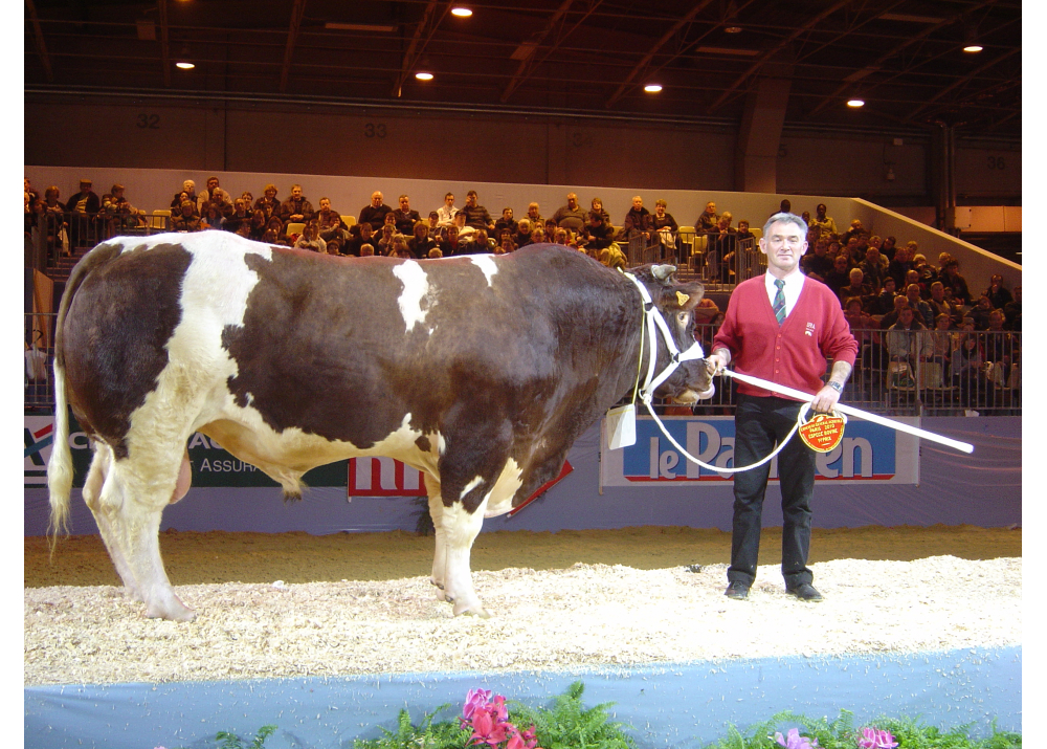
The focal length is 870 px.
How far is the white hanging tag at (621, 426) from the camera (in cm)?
443.0
